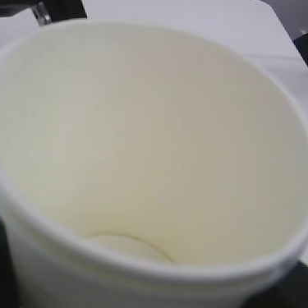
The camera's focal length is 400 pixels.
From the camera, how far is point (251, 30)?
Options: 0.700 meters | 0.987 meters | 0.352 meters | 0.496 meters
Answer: 0.496 meters
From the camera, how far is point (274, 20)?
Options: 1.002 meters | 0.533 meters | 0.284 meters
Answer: 0.533 meters
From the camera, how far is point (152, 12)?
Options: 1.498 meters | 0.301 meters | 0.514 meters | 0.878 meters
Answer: 0.514 meters
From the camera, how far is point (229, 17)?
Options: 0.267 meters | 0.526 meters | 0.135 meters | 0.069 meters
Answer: 0.526 meters
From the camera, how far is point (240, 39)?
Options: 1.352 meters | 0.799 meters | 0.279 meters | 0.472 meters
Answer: 0.472 meters
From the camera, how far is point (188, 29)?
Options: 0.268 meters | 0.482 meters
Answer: 0.482 meters
